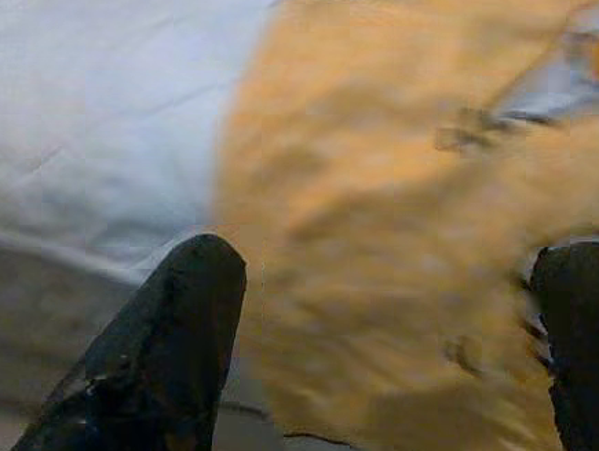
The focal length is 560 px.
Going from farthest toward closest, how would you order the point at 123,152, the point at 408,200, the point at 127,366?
the point at 123,152 → the point at 408,200 → the point at 127,366

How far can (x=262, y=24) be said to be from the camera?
45.3 centimetres

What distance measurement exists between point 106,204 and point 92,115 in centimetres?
7.6

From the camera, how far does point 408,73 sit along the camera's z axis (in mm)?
326

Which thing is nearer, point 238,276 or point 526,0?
point 238,276

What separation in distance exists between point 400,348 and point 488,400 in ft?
0.204

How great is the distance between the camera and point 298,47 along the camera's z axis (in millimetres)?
351

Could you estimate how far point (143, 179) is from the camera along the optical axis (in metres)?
0.400

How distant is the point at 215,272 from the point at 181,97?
1.148 feet

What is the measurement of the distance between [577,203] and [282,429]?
0.293 metres

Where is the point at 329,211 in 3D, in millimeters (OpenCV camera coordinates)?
(18, -8, 328)

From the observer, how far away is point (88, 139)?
0.426m

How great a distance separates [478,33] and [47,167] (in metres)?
0.323

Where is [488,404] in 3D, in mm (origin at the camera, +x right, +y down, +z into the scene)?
(116, 110, 333)

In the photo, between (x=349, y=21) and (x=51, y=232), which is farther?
(x=51, y=232)

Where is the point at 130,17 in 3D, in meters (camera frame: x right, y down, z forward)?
(-0.151, -0.187, 0.513)

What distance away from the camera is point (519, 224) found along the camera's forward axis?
0.947 feet

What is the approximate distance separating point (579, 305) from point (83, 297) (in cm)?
44.2

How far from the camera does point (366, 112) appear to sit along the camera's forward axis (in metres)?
0.325

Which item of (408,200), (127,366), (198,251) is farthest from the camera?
(408,200)

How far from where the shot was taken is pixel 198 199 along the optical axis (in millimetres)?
384

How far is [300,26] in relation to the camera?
360mm

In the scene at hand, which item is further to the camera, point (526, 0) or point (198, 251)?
point (526, 0)
